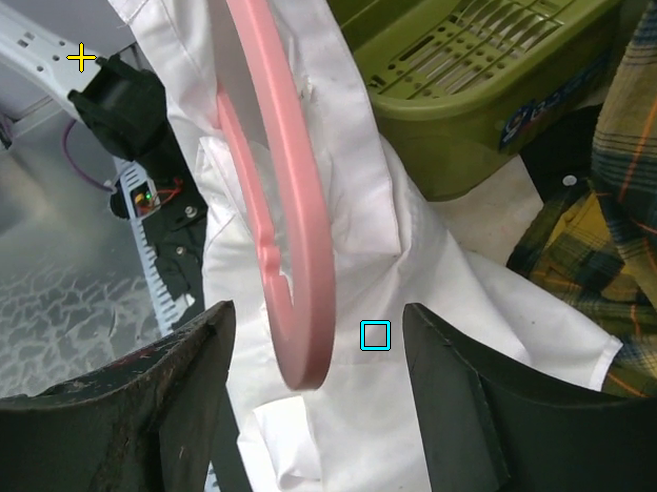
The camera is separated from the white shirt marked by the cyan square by 11.5 in.
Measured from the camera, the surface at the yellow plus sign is 16.1 in away.
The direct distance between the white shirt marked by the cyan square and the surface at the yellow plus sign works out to 15.6 in.
